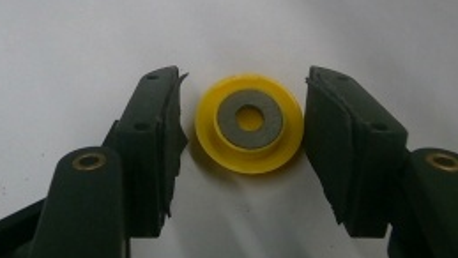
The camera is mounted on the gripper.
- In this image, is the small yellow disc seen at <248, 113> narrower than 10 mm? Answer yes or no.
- no
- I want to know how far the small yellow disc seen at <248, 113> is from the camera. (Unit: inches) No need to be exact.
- 4 in
